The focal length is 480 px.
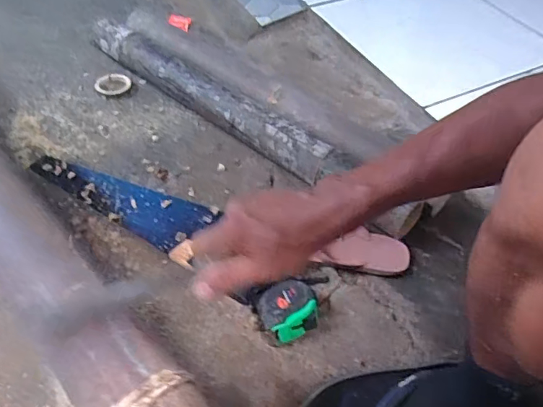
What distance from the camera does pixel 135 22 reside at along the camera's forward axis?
3.217ft

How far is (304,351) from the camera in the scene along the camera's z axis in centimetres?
61.1

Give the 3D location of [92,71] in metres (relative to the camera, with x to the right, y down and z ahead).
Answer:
(-0.365, -0.270, 0.970)

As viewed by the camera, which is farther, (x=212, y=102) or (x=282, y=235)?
(x=212, y=102)

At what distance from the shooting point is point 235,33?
1.053 metres

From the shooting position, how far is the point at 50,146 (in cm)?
83.0

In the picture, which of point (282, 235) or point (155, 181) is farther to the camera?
point (155, 181)

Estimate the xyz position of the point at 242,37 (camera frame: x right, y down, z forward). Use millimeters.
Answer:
(-64, -366, 1045)

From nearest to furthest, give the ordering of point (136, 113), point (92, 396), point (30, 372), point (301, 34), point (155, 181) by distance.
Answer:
point (92, 396) < point (30, 372) < point (155, 181) < point (136, 113) < point (301, 34)

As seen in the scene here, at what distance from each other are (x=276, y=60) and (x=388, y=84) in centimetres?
24.3

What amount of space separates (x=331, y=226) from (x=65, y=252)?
0.814ft

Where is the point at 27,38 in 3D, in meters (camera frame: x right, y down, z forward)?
(-0.524, -0.355, 1.023)

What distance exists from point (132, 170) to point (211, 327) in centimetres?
32.8

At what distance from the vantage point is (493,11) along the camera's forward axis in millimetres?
1158

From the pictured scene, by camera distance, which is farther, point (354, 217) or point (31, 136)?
point (31, 136)

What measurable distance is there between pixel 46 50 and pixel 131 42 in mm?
214

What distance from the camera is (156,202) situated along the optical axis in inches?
29.28

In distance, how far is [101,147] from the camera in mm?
836

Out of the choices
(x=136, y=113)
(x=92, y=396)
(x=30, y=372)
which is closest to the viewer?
(x=92, y=396)

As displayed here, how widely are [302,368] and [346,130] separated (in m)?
0.398

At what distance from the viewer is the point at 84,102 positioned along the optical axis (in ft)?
2.978

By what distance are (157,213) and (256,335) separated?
0.244m

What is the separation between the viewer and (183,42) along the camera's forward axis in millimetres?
961
